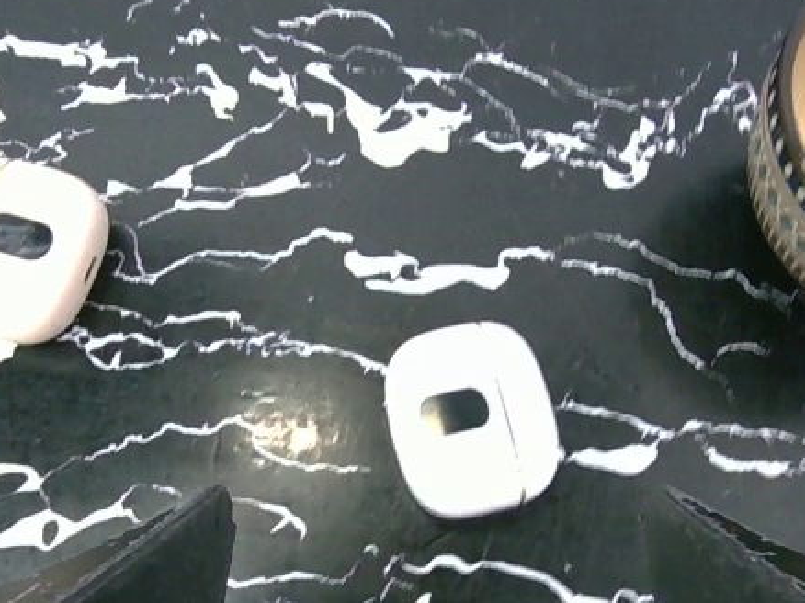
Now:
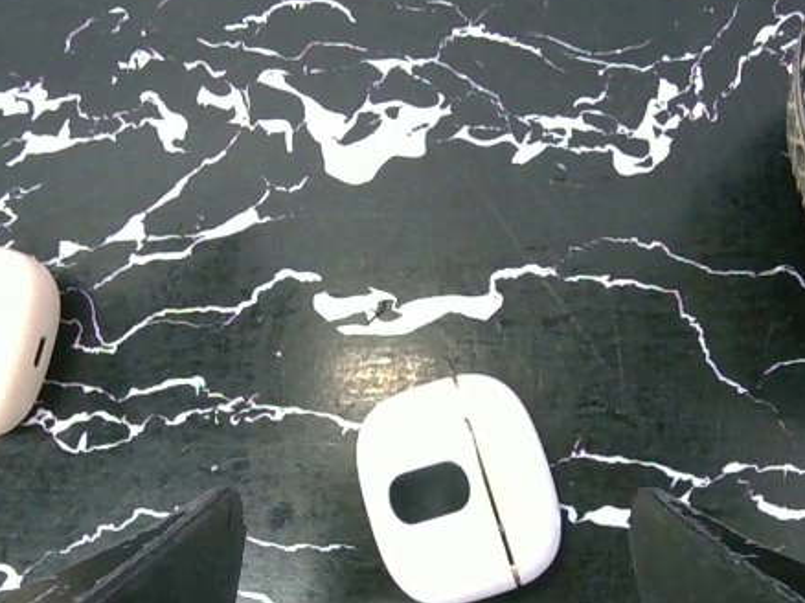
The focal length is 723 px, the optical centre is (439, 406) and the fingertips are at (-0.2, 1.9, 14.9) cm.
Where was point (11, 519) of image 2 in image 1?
[37, 424]
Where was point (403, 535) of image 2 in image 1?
[430, 448]
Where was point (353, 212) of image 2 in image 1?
[384, 189]
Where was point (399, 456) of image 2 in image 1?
[429, 382]
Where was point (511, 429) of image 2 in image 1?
[524, 370]
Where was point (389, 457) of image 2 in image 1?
[421, 382]
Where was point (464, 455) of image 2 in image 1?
[485, 385]
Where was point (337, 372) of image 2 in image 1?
[362, 319]
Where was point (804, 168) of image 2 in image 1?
[765, 179]
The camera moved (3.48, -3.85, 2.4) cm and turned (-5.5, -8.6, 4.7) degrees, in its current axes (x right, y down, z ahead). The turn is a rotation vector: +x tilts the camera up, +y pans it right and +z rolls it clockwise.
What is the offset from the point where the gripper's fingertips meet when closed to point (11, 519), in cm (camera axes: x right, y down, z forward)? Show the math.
Match in image 1: (37, 424)
Lens distortion: small
With the camera's turn undone = (37, 424) rotated by (5.5, 8.6, -4.7) degrees = (169, 382)
Parallax in x = 169 − 11 = 158 px
Pixels from centre = 169 − 439 = -270 px
Depth = (focal length × move right − pixels from centre × move ahead) ÷ parallax = (723 × 3.48 − (-270) × 2.4) ÷ 158 = (2516.04 − (-648)) ÷ 158 = 3164.04 ÷ 158 = 20.0 cm
Right of the camera = (x − centre x) × depth ÷ focal length = (11 − 439) × 20.0 ÷ 723 = -11.8 cm
Down from the camera = (y − centre y) × depth ÷ focal length = (519 − 406) × 20.0 ÷ 723 = 3.1 cm
From the fingertips = (right, down, depth) − fingertips = (-11.8, 3.1, 20.0) − (-0.2, 1.9, 14.9) = (-11.6, 1.2, 5.1) cm
Would closing now pinch that exact spot? no
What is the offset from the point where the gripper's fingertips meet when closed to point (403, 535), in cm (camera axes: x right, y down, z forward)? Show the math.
Match in image 1: (430, 448)
Lens distortion: small
With the camera's turn undone = (430, 448) rotated by (5.5, 8.6, -4.7) degrees = (540, 375)
Parallax in y = 375 − 535 = -160 px
Pixels from centre = 375 − 406 = -31 px
Depth = (focal length × move down − pixels from centre × move ahead) ÷ parallax = (723 × (-3.85) − (-31) × 2.4) ÷ (-160) = (-2783.55 − (-74.4)) ÷ (-160) = -2709.15 ÷ (-160) = 16.9 cm
Right of the camera = (x − centre x) × depth ÷ focal length = (403 − 439) × 16.9 ÷ 723 = -0.8 cm
Down from the camera = (y − centre y) × depth ÷ focal length = (535 − 406) × 16.9 ÷ 723 = 3.0 cm
From the fingertips = (right, down, depth) − fingertips = (-0.8, 3.0, 16.9) − (-0.2, 1.9, 14.9) = (-0.6, 1.1, 2.0) cm
Would closing now pinch that exact spot? no
